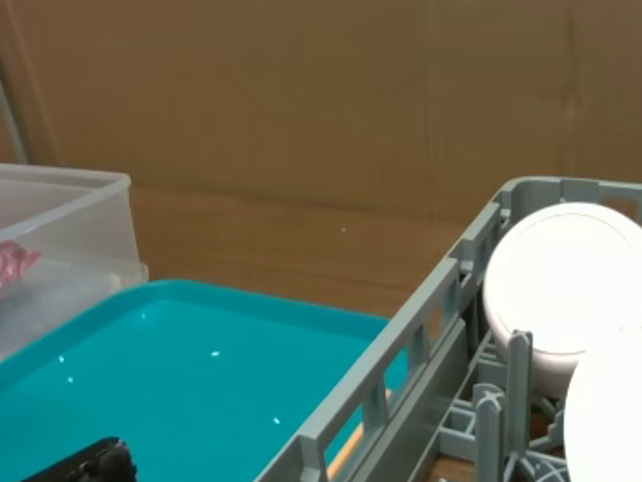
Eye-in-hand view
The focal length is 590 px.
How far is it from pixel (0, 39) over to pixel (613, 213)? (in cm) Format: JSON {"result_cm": 93.7}
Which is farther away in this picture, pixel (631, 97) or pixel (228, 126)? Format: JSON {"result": "pixel (228, 126)"}
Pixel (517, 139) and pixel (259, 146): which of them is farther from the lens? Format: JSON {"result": "pixel (259, 146)"}
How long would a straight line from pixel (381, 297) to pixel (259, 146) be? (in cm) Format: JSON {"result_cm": 32.8}
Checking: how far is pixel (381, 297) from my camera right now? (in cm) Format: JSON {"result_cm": 51.7}
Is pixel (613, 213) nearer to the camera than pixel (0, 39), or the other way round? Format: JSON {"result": "pixel (613, 213)"}
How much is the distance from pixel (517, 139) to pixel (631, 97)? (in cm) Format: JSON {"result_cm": 11.7}
